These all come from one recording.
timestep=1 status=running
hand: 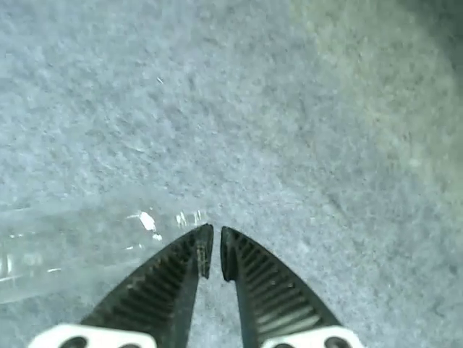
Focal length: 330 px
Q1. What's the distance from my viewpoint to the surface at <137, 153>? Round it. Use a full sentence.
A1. The image puts the surface at <137, 153> at a depth of 0.18 metres.

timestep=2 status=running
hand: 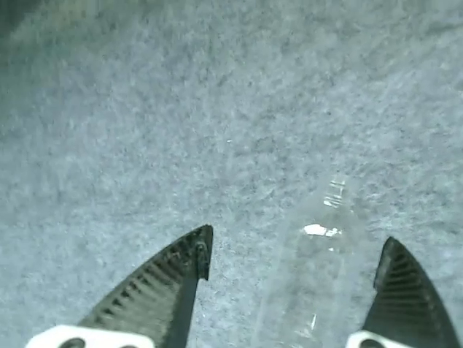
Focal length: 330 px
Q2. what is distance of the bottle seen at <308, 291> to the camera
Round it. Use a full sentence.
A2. Relative to the camera, the bottle seen at <308, 291> sits at a depth of 0.19 metres.

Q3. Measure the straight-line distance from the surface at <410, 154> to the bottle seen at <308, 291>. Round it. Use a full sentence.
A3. The actual distance between the surface at <410, 154> and the bottle seen at <308, 291> is close to 0.09 metres.

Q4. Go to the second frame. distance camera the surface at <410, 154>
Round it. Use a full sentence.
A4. The surface at <410, 154> has a depth from the camera of 0.16 metres.

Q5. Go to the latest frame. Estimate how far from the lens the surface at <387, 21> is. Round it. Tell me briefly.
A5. The surface at <387, 21> is at a depth of 0.16 metres.

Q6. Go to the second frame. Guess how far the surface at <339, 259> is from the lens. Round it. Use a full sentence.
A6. The surface at <339, 259> appears at a camera distance of 0.18 metres.

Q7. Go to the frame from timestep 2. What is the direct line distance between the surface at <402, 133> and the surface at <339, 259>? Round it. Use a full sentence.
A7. A straight line from the surface at <402, 133> to the surface at <339, 259> would be 0.07 metres long.

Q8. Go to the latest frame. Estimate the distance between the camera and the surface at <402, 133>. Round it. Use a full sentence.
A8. Relative to the camera, the surface at <402, 133> sits at a depth of 0.16 metres.

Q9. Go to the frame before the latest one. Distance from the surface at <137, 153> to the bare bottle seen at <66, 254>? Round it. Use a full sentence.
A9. The real-world distance between the bare bottle seen at <66, 254> and the surface at <137, 153> is approximately 0.07 metres.

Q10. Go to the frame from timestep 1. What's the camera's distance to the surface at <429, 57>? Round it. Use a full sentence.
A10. Relative to the camera, the surface at <429, 57> sits at a depth of 0.20 metres.

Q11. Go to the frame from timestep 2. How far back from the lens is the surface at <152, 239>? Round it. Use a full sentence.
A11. In camera coordinates, the surface at <152, 239> has a depth of 0.24 metres.

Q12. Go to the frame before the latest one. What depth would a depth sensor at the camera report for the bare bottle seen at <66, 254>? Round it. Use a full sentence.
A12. The camera is separated from the bare bottle seen at <66, 254> by 0.18 metres.

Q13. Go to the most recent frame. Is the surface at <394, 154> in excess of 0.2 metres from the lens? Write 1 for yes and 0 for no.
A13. 0

